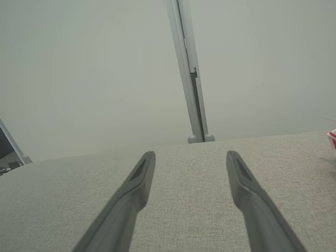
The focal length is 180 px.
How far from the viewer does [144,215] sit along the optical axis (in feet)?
0.747

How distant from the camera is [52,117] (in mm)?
893

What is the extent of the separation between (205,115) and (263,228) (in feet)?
2.142

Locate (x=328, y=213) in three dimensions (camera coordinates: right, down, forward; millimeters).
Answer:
(174, 95, 164)

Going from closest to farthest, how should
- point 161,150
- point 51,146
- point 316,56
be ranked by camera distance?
point 161,150 → point 316,56 → point 51,146

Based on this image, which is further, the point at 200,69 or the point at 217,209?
the point at 200,69

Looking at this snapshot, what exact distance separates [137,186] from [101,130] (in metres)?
0.828

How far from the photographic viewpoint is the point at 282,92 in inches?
22.93

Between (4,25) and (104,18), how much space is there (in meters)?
0.449

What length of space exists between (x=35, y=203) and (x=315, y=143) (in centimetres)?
51.6

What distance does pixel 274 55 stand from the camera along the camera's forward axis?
552 mm

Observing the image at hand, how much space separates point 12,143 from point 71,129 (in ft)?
1.408

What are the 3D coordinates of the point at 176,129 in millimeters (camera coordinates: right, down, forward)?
(36, 16, 752)

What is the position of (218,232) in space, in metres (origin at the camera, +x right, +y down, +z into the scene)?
(0.055, 0.116, 0.178)

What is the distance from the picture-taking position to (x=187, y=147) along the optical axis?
40.2 cm

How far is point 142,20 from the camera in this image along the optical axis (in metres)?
0.628

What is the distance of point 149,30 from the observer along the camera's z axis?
63.5 cm

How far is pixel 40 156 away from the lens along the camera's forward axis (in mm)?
1027

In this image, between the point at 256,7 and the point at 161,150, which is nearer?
the point at 161,150

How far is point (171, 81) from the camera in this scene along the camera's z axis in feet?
2.226

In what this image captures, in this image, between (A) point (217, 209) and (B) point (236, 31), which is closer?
(A) point (217, 209)

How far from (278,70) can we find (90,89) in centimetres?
71.8

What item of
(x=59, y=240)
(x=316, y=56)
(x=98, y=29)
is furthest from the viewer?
(x=98, y=29)
